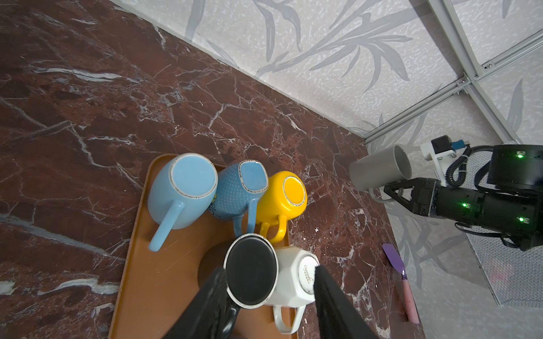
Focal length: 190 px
Operator: In top-left-origin pixel coordinates, would checking whether the y of the black mug near (247, 257) exceeds the y of the light-blue mug near (183, 187) return true?
Robot: Yes.
Operator: Which of the white mug near (293, 293) or the light-blue mug near (183, 187) does not have the other one to its right, from the camera's view?
Robot: The white mug.
Operator: Which side of the white mug near (293, 293), right or left in the camera view, faces away from the light-blue mug near (183, 187)?
Robot: Right.
